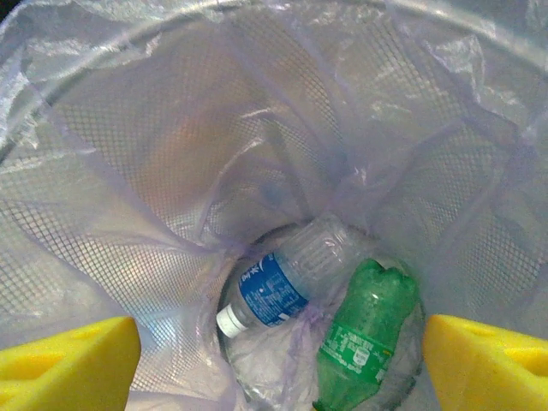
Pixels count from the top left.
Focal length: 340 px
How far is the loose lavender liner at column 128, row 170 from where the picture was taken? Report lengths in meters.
0.193 meters
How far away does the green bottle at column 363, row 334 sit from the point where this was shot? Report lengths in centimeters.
28.9 centimeters
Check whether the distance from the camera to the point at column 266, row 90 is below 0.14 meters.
no
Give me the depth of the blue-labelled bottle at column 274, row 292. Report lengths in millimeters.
317 millimeters
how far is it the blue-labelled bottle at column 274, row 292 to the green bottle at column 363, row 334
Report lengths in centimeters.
8.7 centimeters
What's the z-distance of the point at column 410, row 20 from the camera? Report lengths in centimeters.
12.0 centimeters
